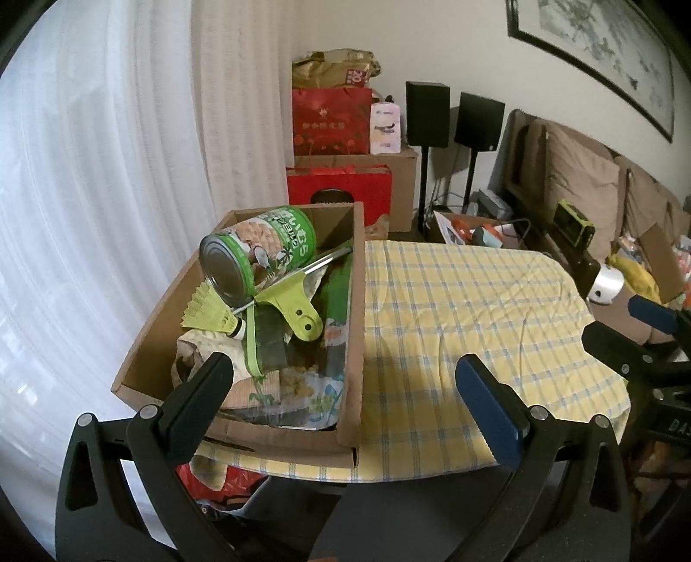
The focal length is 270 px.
What depth would a depth sensor at the camera report for pixel (510, 326) (centimetres)? Round it. Just the number.
32

Depth of pixel (145, 388) from the viewer (centimetres)? Round it. Just the number.
20

Pixel (331, 159) or pixel (232, 142), which one's closer?
pixel (232, 142)

What is the distance between the camera and pixel (440, 246) (centimetres)? Round it. Just the number.
48

